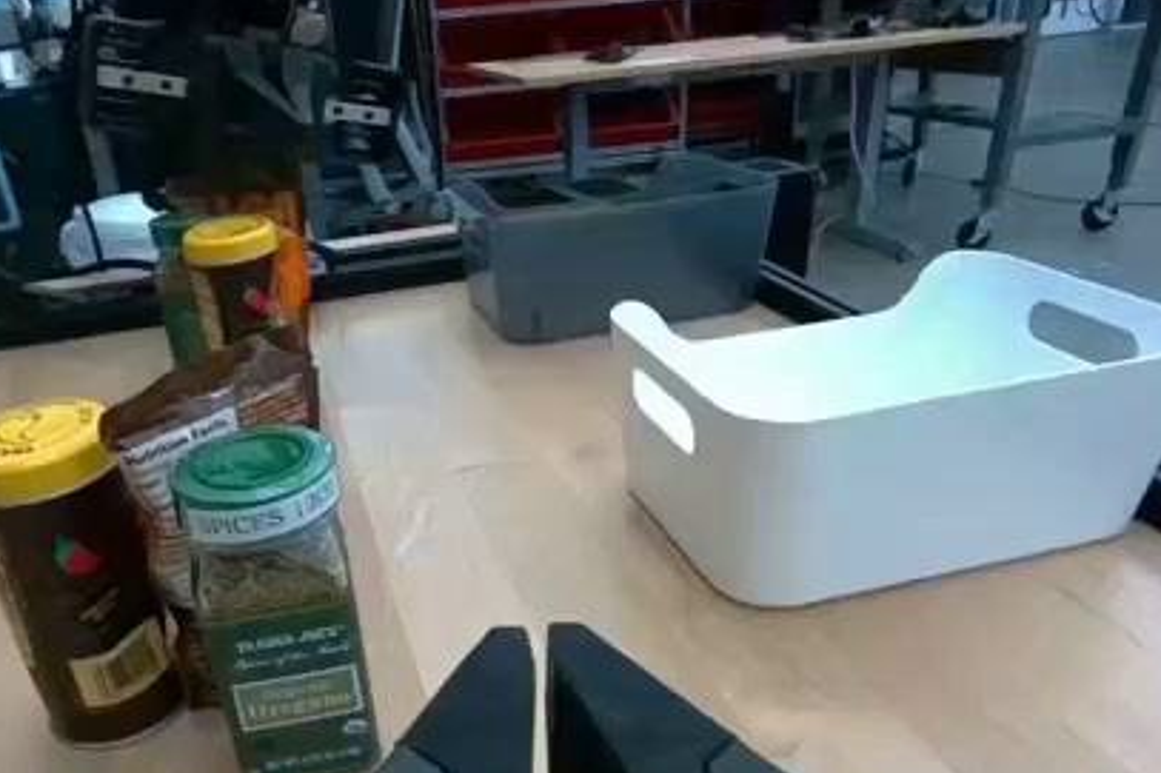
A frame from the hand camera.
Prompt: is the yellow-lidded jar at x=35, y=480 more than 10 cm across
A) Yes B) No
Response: B

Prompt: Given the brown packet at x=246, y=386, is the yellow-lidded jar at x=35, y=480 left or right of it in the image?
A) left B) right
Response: A

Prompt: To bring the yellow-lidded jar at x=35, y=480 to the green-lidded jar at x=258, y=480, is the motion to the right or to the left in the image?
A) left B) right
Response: B

